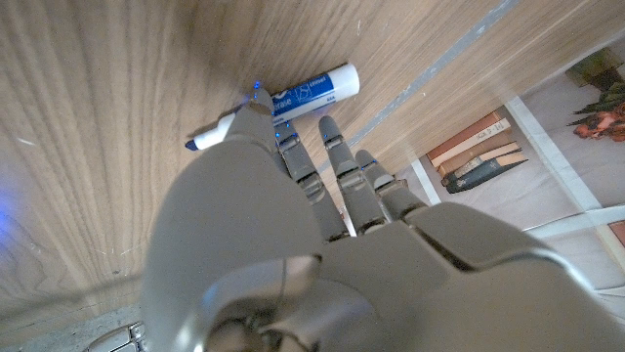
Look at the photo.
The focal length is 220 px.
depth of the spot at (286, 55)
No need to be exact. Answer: Approximately 10 centimetres
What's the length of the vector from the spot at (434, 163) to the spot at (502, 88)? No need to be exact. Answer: Approximately 16 centimetres
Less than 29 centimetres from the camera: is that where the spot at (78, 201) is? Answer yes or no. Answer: Yes
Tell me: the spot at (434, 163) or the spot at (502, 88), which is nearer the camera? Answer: The spot at (502, 88)
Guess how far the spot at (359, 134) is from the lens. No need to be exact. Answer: Approximately 18 centimetres
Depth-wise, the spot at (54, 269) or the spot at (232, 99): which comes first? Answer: The spot at (232, 99)
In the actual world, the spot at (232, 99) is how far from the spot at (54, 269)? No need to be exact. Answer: Approximately 23 centimetres
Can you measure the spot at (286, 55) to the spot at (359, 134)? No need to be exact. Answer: Approximately 10 centimetres
